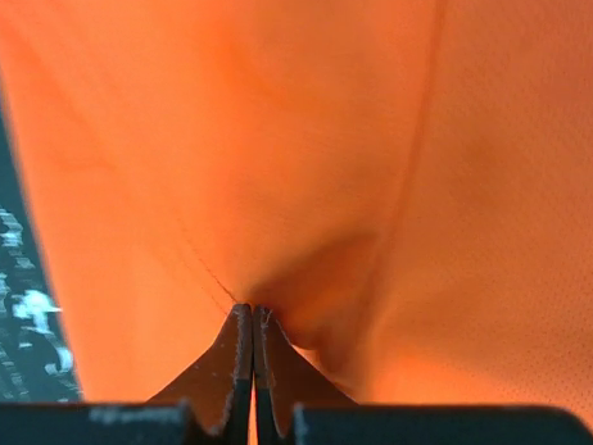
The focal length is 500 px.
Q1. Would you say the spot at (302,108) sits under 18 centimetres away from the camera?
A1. yep

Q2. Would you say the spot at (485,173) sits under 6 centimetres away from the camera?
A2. nope

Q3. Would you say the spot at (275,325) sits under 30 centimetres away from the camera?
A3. yep

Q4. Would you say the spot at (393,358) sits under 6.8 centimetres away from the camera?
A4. nope

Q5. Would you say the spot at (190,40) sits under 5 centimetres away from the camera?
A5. nope

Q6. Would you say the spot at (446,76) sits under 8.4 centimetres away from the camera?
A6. nope

